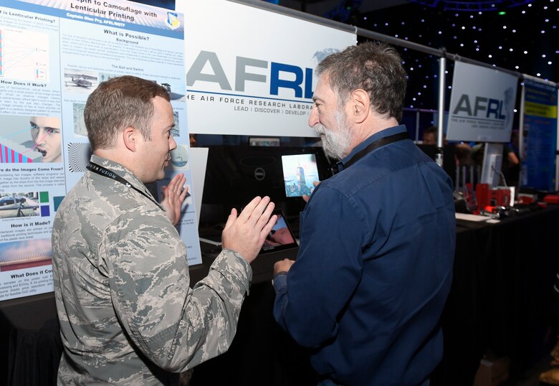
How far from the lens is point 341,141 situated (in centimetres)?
127

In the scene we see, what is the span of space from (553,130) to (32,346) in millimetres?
5549

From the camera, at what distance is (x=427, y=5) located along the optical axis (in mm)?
6934

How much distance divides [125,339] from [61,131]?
2.69 ft

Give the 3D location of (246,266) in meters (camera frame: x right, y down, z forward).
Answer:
(-0.09, 0.20, 1.14)

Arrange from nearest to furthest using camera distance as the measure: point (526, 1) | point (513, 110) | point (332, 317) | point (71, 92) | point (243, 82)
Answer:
point (332, 317) → point (71, 92) → point (243, 82) → point (513, 110) → point (526, 1)

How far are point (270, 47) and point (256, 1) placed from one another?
0.23 meters

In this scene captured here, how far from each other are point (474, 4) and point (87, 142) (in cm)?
682

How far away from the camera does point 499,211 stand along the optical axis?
315cm

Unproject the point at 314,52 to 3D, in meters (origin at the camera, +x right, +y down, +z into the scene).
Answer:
(0.20, -0.81, 2.45)

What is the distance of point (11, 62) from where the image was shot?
1374mm

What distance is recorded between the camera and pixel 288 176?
2148 mm

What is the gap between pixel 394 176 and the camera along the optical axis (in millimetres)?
1131

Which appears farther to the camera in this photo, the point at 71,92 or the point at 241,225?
the point at 71,92

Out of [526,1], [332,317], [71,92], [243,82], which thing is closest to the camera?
[332,317]

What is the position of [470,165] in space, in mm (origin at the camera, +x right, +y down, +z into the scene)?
(1669, -241, 3703)

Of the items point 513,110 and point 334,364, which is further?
point 513,110

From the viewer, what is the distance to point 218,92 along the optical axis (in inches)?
82.5

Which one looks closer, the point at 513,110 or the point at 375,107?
the point at 375,107

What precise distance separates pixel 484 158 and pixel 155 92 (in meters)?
3.31

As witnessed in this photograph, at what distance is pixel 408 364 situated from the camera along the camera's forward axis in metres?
1.25

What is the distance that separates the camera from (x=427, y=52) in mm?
3230

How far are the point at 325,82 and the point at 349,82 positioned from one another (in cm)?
9
